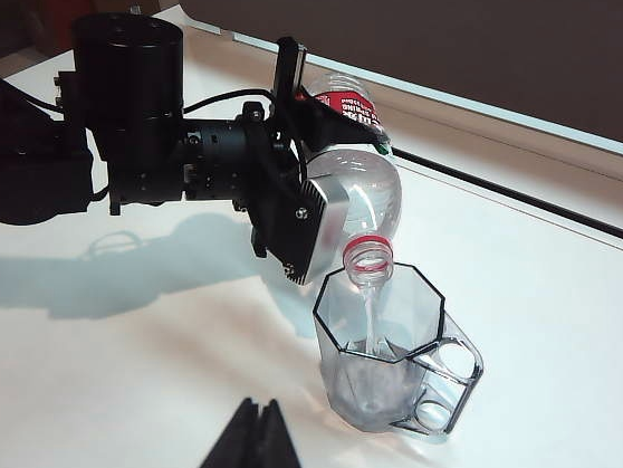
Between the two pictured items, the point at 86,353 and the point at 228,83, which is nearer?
the point at 86,353

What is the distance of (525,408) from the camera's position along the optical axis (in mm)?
372

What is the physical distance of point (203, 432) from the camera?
36.6 centimetres

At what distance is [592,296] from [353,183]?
273 mm

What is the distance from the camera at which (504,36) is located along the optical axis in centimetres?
57.6

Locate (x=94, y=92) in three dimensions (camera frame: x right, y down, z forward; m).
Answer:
(-0.121, -0.079, 0.282)

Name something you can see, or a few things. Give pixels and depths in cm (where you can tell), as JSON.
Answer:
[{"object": "bottle", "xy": [370, 187], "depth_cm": 30.5}, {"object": "mug", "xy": [387, 349]}]

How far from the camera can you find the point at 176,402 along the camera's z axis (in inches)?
15.10

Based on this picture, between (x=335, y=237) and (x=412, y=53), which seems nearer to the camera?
(x=335, y=237)

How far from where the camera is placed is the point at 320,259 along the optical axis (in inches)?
12.10

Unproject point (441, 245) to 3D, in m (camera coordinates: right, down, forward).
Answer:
(0.127, 0.011, 0.495)

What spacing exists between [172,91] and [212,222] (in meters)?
0.246

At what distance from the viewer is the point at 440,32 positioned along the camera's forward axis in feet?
2.036

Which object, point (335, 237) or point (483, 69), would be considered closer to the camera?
point (335, 237)

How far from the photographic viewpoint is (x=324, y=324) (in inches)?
12.10

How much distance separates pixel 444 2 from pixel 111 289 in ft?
1.590

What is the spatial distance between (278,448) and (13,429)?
14.64 inches

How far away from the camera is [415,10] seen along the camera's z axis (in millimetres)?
622
